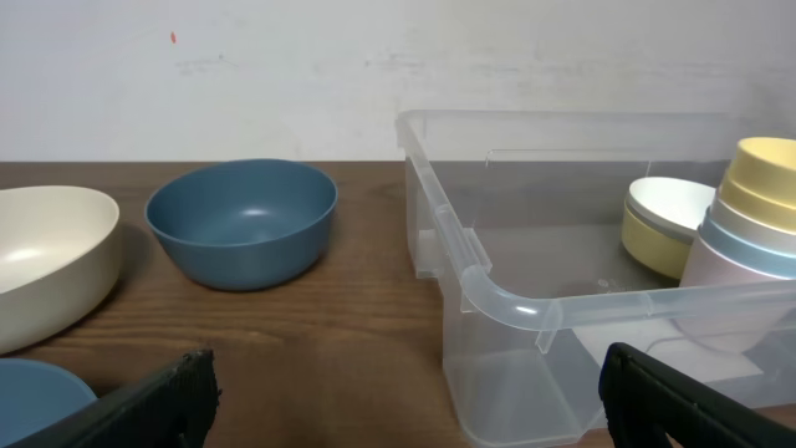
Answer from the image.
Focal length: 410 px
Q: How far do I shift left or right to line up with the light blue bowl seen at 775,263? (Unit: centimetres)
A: 23.8 cm right to line up with the light blue bowl seen at 775,263.
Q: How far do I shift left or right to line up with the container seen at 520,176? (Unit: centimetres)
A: 12.9 cm right to line up with the container seen at 520,176.
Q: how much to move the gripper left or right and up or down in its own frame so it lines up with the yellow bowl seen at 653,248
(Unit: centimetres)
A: Aligning the claw with the yellow bowl seen at 653,248 in the end effector's frame takes 23.6 cm right and 11.2 cm down.
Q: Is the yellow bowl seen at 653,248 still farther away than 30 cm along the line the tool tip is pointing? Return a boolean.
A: False
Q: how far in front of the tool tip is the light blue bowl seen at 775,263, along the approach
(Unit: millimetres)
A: Around 147 mm to go.
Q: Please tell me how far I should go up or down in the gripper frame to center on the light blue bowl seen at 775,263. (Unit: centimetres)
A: The up/down offset of the light blue bowl seen at 775,263 from the tool axis, in the end effector's frame, is 6.1 cm down.
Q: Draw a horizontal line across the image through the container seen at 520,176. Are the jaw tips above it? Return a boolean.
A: False.
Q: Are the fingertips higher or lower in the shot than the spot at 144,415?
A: In the shot, the fingertips appear higher than the spot at 144,415.
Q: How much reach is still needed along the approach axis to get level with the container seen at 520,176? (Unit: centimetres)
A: 34.6 cm along the approach axis.
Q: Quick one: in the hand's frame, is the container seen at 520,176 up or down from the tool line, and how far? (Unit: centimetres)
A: For the arm to point straight at the container seen at 520,176, its up/down shift in the gripper's own frame is 7.3 cm down.
